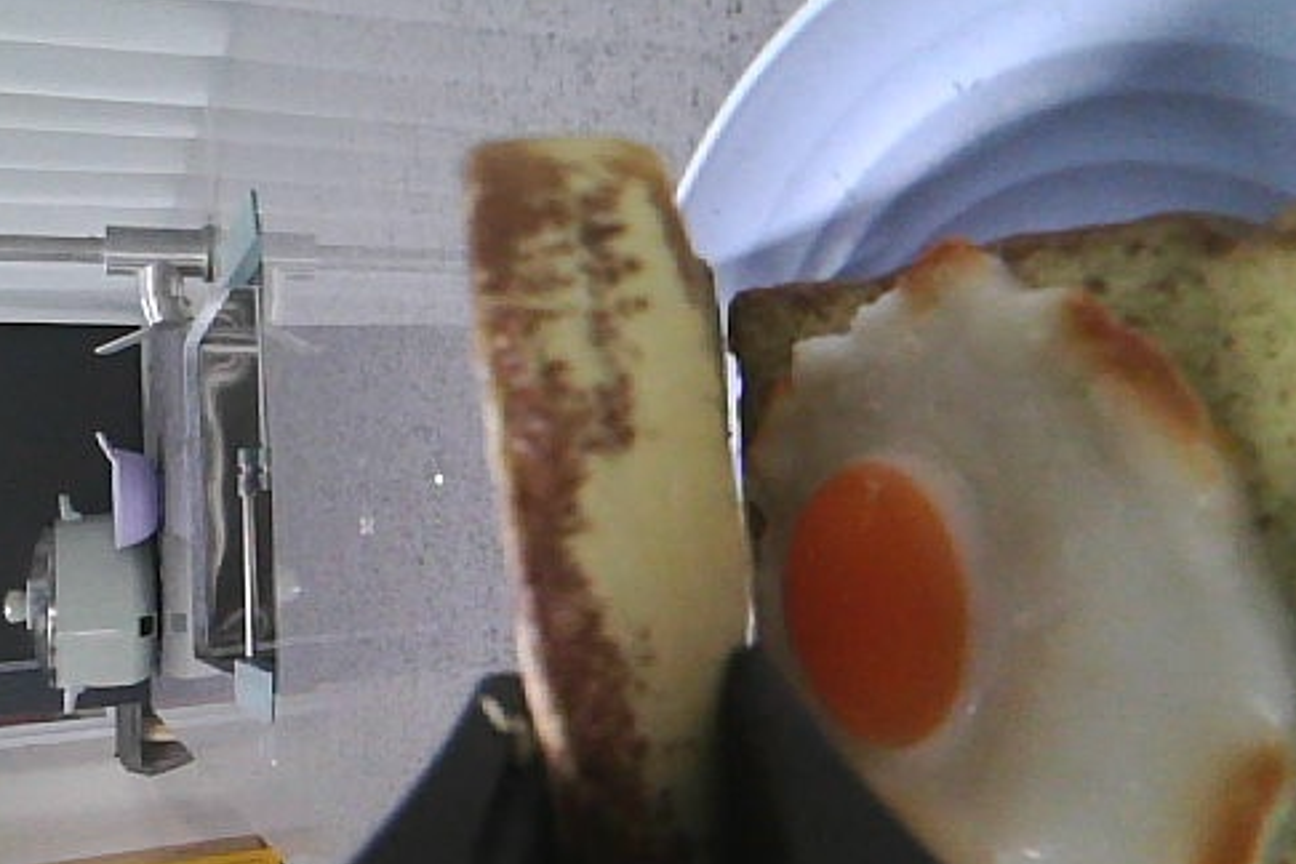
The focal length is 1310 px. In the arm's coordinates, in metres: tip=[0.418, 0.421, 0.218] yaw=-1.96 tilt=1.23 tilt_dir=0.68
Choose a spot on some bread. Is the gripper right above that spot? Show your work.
Bread: pixel (598, 316)
Where the gripper would land: (1133, 728)
Offset right in the image ≈ 0.023 m (measured in the arm's xy plane; from this camera angle, the point appears left of the landing spot)
Offset up in the image ≈ 0.036 m
Image right, in the arm's axes = (cos(yaw), sin(yaw)) = (cos(-1.96), sin(-1.96)) = (-0.379, -0.925)
Image up, in the arm's axes = (-sin(yaw), cos(yaw)) = (0.925, -0.379)
Move = offset right × image right + offset up × image up = 0.023 × (-0.379, -0.925) + 0.036 × (0.925, -0.379) = (0.025, -0.035) m
New position = tip + move = (0.418, 0.421) + (0.025, -0.035) = (0.443, 0.386) m
Distance to move = √(0.025² + (-0.035)²) = 0.043 m
Lined up (within 0.02 m)? 0.043 ≥ 0.02, so no
